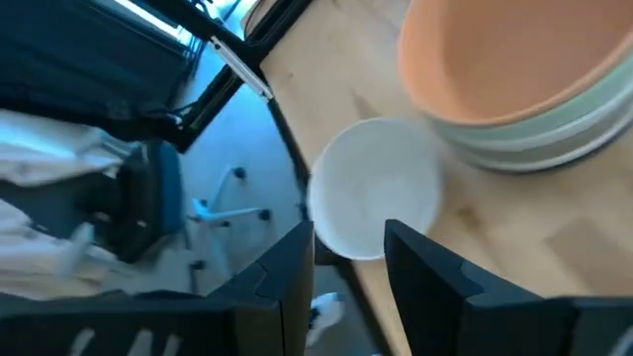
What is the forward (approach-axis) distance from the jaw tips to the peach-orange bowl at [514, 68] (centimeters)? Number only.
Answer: 17.8
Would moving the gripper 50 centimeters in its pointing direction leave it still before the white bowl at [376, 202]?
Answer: No
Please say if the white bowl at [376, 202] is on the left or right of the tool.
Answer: right
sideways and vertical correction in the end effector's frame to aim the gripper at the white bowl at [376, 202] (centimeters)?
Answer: right 5.5, then down 11.1
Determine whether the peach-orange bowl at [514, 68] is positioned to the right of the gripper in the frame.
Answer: Yes
